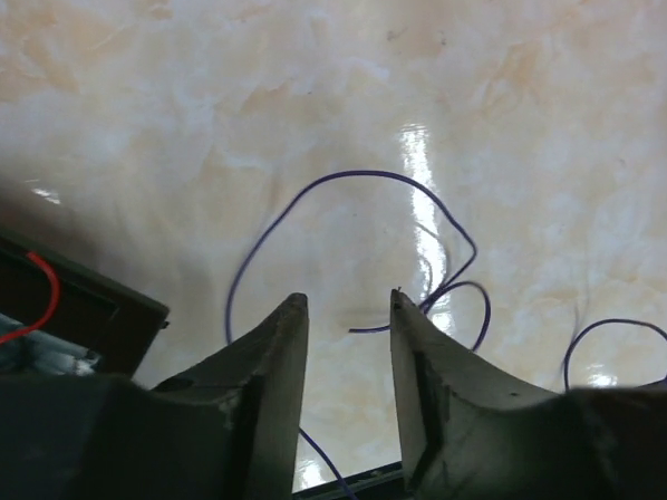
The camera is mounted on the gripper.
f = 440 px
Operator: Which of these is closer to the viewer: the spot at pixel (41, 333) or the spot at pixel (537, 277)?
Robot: the spot at pixel (41, 333)
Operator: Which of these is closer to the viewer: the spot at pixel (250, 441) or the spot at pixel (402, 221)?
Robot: the spot at pixel (250, 441)
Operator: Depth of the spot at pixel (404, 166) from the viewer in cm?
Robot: 19.0 cm
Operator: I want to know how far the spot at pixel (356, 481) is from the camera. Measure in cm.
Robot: 21.4 cm
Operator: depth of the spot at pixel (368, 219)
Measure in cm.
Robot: 19.1 cm
